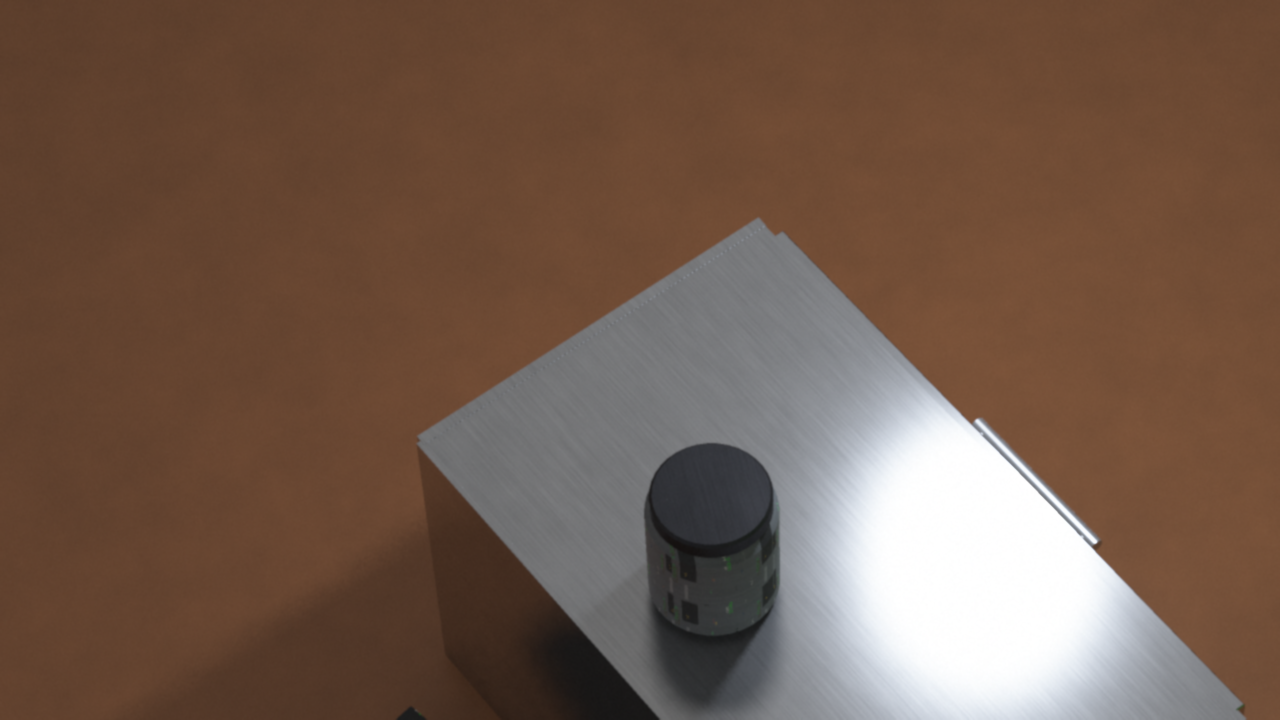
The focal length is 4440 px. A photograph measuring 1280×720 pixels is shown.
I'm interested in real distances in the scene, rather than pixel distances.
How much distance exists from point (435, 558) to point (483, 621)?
0.188 ft

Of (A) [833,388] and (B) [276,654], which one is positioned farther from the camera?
(B) [276,654]

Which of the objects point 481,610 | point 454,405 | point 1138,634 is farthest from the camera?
point 454,405

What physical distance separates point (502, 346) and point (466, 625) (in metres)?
0.313

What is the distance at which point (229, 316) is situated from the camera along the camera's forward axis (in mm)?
3406

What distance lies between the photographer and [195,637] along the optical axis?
3247 mm

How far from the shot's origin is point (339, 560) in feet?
10.761

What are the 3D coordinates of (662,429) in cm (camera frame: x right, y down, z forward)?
(1.5, 4.7, 299.9)

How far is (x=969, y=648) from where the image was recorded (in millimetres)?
2895

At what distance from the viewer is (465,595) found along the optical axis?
10.173 feet

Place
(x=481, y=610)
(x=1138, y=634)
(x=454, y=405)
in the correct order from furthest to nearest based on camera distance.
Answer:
(x=454, y=405) > (x=481, y=610) > (x=1138, y=634)

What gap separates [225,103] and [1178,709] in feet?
3.398

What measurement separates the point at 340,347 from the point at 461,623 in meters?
0.325

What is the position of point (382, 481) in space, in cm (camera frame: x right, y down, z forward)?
(-19.2, 9.1, 331.8)

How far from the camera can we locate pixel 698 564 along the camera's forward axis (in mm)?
2831

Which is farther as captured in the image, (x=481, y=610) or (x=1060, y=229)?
(x=1060, y=229)

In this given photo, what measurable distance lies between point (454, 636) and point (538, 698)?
0.121 metres

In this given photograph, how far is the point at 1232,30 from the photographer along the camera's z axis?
3530 mm

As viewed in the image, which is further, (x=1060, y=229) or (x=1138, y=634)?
(x=1060, y=229)

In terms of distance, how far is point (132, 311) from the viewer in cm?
341.2

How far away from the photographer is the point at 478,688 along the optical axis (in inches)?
126.19

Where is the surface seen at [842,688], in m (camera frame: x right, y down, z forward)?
(0.131, 0.213, 2.881)

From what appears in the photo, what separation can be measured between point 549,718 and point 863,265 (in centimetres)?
51.3
